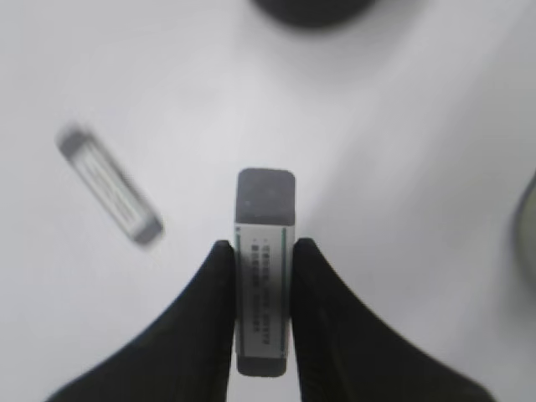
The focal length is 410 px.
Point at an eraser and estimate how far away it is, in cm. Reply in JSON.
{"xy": [264, 250], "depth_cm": 10.4}
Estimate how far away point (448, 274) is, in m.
0.201
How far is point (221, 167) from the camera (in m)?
0.201
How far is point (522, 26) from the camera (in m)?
0.179
